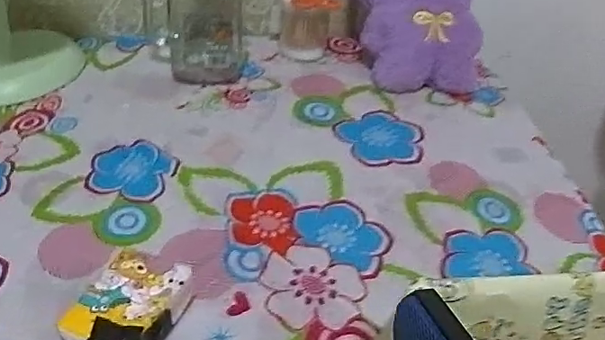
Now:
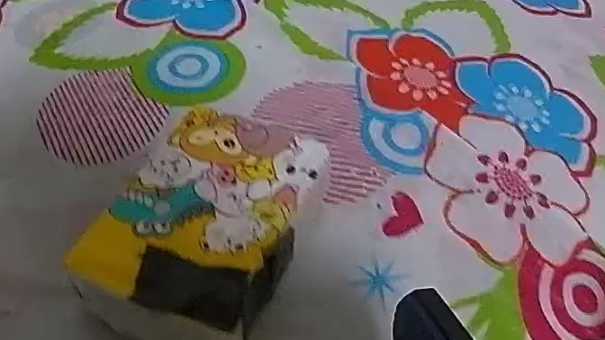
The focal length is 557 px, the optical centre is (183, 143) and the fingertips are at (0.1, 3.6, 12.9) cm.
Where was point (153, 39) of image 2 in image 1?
[107, 202]
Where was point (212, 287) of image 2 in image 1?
[125, 335]
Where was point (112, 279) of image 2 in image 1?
[79, 333]
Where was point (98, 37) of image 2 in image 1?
[73, 200]
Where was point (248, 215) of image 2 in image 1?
[147, 303]
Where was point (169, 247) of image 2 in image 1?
[106, 317]
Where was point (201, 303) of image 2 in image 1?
out of view
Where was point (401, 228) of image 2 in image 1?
[238, 311]
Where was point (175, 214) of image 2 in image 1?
[110, 302]
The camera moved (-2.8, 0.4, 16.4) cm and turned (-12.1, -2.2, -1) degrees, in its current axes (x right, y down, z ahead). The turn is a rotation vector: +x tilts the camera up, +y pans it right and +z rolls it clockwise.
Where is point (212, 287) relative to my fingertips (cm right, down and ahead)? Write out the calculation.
Match in image 1: (125, 335)
Lens distortion: too large to triangulate
Depth by eye ~ 13.6 cm
Right of the camera = (x - centre x) * depth / focal length = (212 - 183) * 13.6 / 557 = 0.7 cm
Down from the camera = (y - centre y) * depth / focal length = (287 - 143) * 13.6 / 557 = 3.5 cm
Offset = (right, down, depth) - fingertips = (0.7, 3.5, 13.6) - (0.1, 3.6, 12.9) = (0.6, -0.1, 0.7) cm
Would closing now pinch that exact spot? maybe
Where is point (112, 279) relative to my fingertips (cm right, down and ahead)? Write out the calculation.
Match in image 1: (79, 333)
Lens distortion: too large to triangulate
Depth by eye ~ 13.9 cm
Right of the camera = (x - centre x) * depth / focal length = (112 - 183) * 13.9 / 557 = -1.8 cm
Down from the camera = (y - centre y) * depth / focal length = (279 - 143) * 13.9 / 557 = 3.4 cm
Offset = (right, down, depth) - fingertips = (-1.8, 3.4, 13.9) - (0.1, 3.6, 12.9) = (-1.9, -0.2, 1.0) cm
Would closing now pinch that exact spot? maybe
